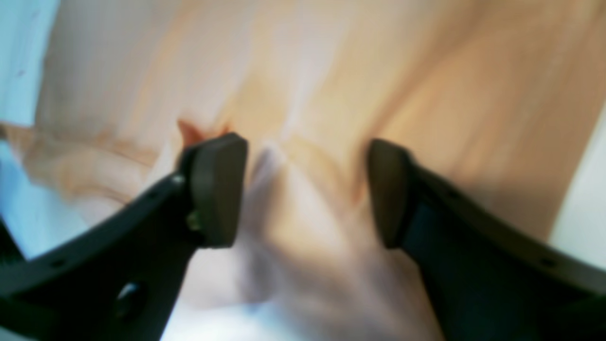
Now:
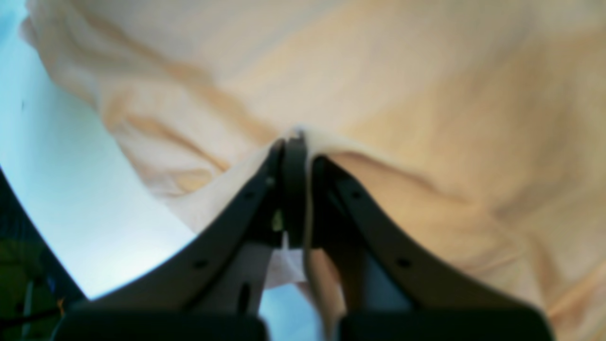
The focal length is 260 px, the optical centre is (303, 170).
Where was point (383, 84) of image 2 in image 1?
[221, 44]
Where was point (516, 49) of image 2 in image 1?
out of view
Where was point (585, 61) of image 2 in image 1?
out of view
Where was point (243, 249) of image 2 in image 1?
on the gripper
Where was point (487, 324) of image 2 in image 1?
on the gripper
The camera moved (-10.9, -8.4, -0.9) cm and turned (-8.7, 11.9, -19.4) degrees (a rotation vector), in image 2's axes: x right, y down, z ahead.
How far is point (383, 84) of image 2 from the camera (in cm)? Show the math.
Match in image 1: (221, 44)
Lens distortion: small
Corrected for the turn = (221, 44) rotated by (8.7, -11.9, 19.4) degrees = (210, -56)
Shift in x = 210 - 383 = -173 px
Pixels from centre = 210 - 303 = -93 px
Depth = (focal length · move right - pixels from centre · move ahead) / shift = (260 · (-10.9) - (-93) · (-0.9)) / (-173) = (-2834 - 83.7) / (-173) = -2917.7 / (-173) = 16.9 cm
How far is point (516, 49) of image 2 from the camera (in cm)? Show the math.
Match in image 1: out of view, so can't triangulate
Depth by eye ≈ 14.3 cm
